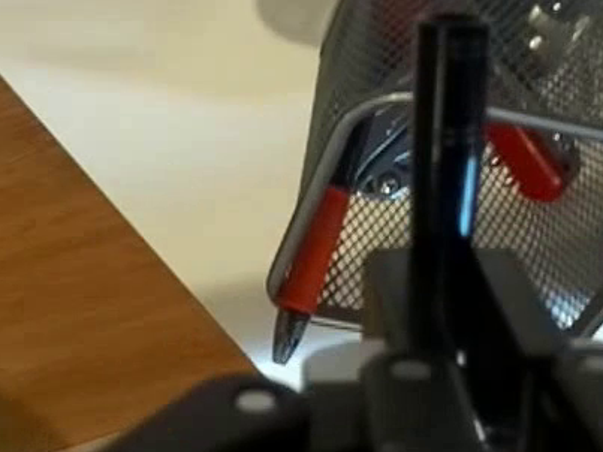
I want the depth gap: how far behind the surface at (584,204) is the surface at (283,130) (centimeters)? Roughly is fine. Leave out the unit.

10

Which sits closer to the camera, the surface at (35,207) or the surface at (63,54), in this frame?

surface at (63,54)

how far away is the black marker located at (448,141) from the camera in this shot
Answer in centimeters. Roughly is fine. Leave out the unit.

16

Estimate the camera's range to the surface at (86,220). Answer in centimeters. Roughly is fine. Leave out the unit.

166

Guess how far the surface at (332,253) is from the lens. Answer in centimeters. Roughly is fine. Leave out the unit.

31

